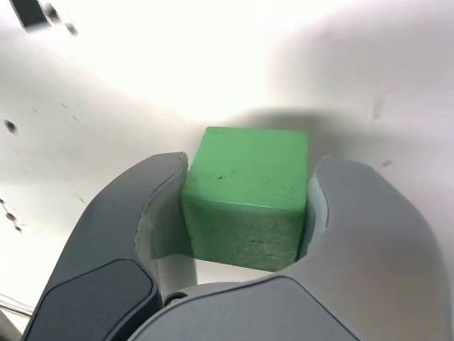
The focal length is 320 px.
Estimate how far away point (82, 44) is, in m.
0.19
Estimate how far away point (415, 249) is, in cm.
6.7
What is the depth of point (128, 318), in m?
0.06
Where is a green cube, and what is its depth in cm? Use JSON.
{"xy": [244, 189], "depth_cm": 10.1}
